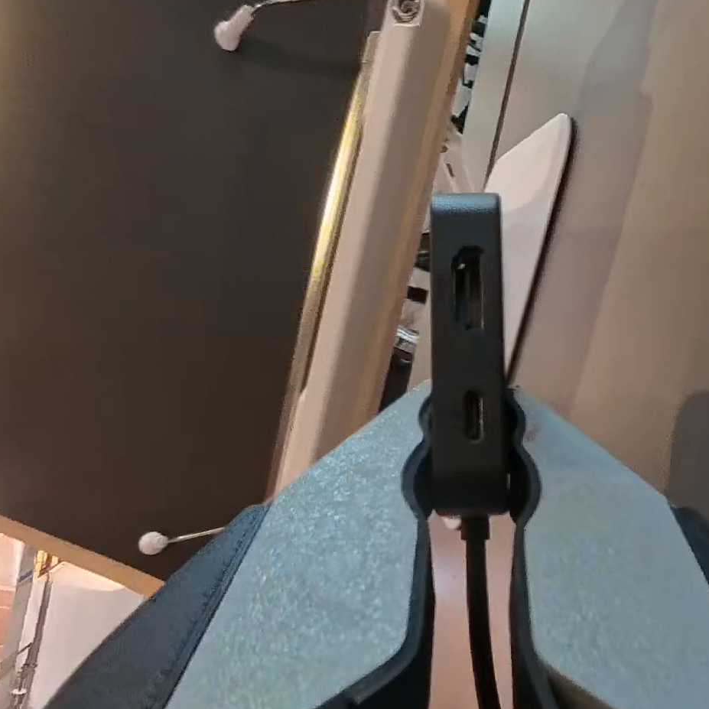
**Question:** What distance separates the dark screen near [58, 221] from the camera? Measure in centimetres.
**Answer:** Around 34.6 centimetres

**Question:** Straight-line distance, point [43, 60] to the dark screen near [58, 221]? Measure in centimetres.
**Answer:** Around 7.7 centimetres

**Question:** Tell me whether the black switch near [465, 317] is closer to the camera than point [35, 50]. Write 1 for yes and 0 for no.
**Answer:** 1

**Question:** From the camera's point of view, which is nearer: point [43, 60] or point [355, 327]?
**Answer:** Point [355, 327]

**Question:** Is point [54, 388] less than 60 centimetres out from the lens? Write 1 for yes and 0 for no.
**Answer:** 1

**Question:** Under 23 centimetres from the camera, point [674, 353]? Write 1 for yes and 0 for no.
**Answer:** 1

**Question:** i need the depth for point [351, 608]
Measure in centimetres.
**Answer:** Around 7.6 centimetres

